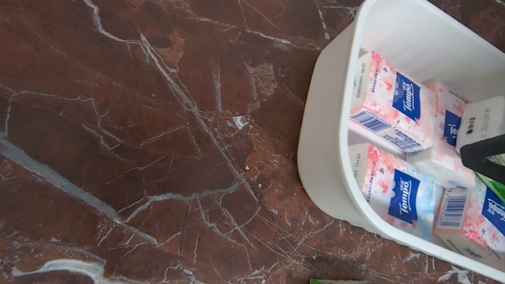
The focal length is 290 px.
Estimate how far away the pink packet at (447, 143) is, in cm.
24.7
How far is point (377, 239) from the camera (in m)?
0.24
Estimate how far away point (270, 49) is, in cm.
23.7
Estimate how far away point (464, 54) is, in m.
0.23
